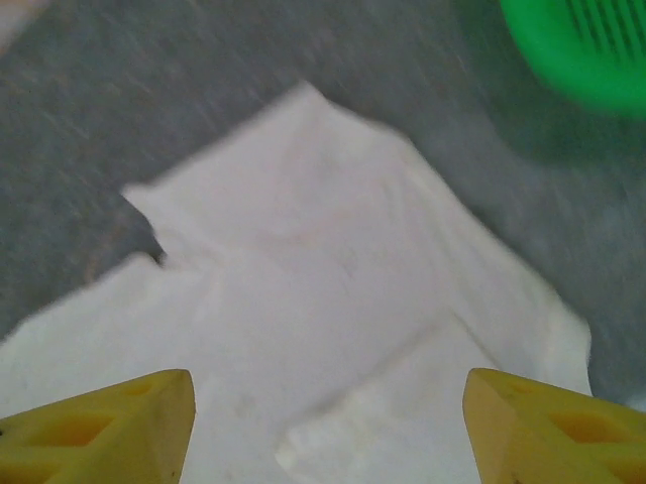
viewer distance to the spot at pixel x=418, y=43: 10.6 in.
the green basket at pixel x=579, y=50 depth estimate: 6.1 in.
depth at the t-shirt at pixel x=333, y=292: 11.7 in.
